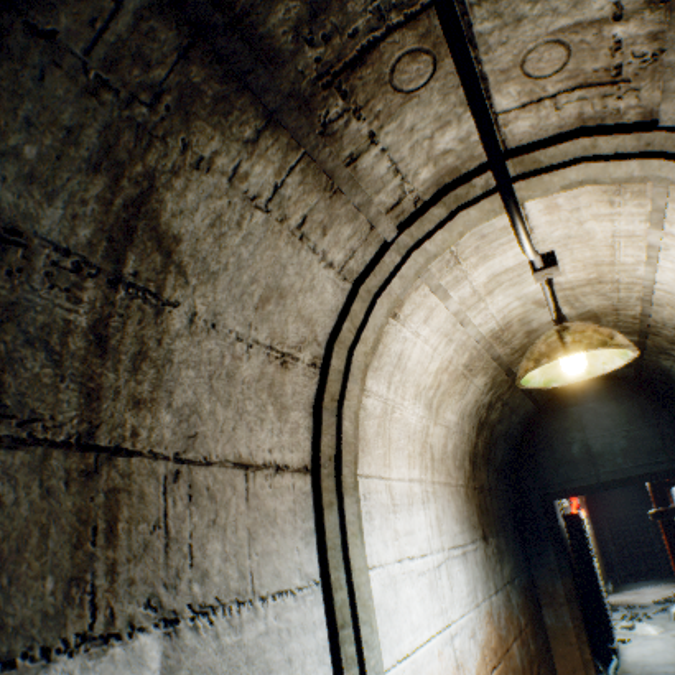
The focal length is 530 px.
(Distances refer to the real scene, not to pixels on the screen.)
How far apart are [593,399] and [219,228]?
166 inches

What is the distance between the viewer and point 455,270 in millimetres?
2136

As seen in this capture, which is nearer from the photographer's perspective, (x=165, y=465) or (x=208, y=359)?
(x=165, y=465)

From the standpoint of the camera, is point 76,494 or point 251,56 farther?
point 251,56

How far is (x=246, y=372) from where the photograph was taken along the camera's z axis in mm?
1430

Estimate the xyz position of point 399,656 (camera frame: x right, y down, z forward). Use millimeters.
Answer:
(225, 1158, 1798)

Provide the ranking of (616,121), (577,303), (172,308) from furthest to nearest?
(577,303)
(616,121)
(172,308)

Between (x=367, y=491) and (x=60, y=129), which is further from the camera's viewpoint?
(x=367, y=491)

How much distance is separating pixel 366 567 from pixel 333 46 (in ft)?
4.91

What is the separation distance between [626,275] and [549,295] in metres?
0.41

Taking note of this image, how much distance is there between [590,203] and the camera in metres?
1.90

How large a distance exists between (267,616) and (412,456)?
128cm

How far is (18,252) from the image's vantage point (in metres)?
0.94

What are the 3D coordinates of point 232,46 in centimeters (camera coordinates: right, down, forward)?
(-19, -55, 108)

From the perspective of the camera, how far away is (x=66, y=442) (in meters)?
0.97

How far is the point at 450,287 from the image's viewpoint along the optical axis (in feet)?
7.28

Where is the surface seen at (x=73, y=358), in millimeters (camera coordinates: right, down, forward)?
(-476, 44, 1011)

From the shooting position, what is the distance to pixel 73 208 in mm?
1015

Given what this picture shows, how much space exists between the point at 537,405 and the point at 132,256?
411 cm

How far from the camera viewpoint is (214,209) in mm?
1254

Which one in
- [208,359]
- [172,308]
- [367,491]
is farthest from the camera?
[367,491]

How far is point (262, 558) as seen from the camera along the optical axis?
1339 millimetres

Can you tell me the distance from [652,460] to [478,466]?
1804 millimetres
